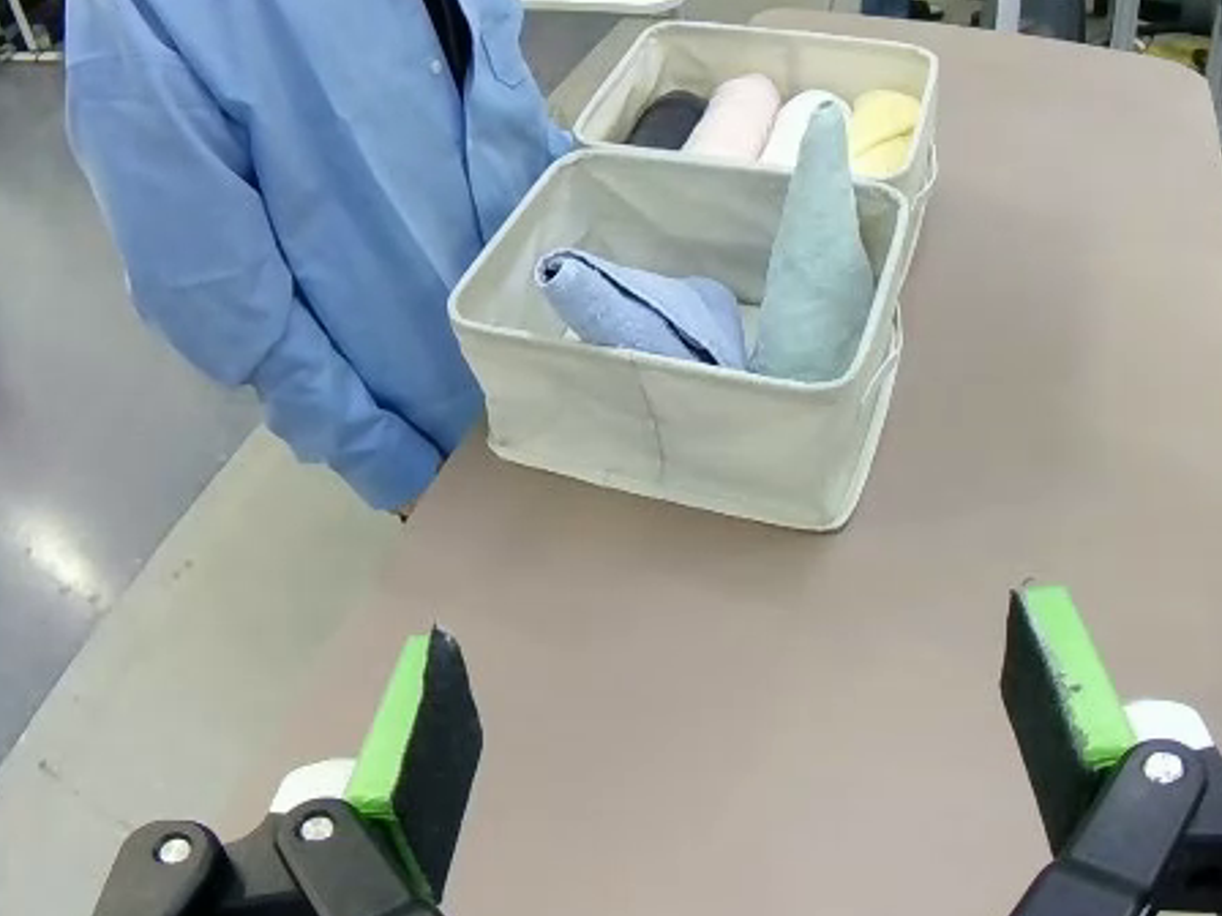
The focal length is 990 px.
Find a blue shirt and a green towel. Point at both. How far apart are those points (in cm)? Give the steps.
Blue shirt: pixel (298, 178), depth ~ 63.4 cm
Green towel: pixel (819, 287), depth ~ 65.8 cm
Offset in the image plane ~ 35.9 cm
Depth offset = 65.8 - 63.4 = 2.4 cm
Total distance = sqrt(offset in the image plane**2 + depth offset**2) = sqrt(35.9**2 + 2.4**2) = 36.0 cm
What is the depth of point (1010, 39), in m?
1.13
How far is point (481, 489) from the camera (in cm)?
71.9
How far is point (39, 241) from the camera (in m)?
2.79
